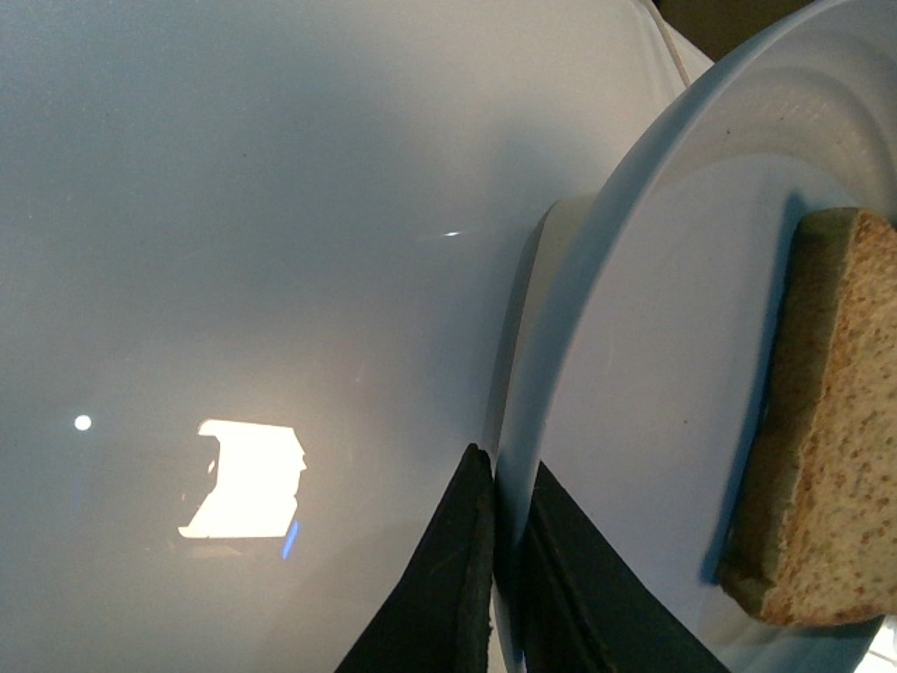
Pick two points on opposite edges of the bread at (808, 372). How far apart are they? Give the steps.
Real span ~ 11.3 cm
Endpoints: (808, 216), (808, 624)
Apparent span = 624 - 216 = 408 px
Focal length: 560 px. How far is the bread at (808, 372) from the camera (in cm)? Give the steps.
Distance from the camera = focal length * real span / apparent span = 560 * 11.3 / 408 = 15.5 cm
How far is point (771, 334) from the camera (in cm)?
15.4
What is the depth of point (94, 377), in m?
0.29
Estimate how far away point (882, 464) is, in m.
0.15
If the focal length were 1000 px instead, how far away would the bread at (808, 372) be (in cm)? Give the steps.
Distance from the camera = focal length * real span / apparent span = 1000 * 11.3 / 408 = 27.7 cm
